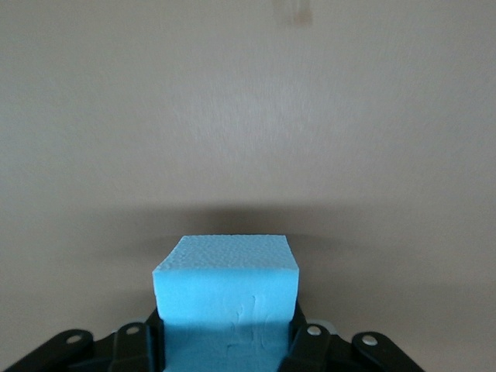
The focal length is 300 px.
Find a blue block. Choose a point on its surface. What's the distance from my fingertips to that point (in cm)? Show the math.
Where the fingertips would meet: pixel (231, 302), depth ~ 16.4 cm
Blue block: pixel (226, 288), depth ~ 12.0 cm
Ahead = object depth - fingertip depth = 12.0 - 16.4 = -4.4 cm
Right of the fingertips ~ 0.1 cm
Down from the fingertips ~ -2.2 cm
Distance = sqrt(ahead**2 + right**2 + down**2) = sqrt((-4.4)**2 + 0.1**2 + (-2.2)**2) = 4.9 cm
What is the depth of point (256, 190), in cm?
16.6
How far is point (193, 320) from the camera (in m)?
0.123
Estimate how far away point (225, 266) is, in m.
0.120
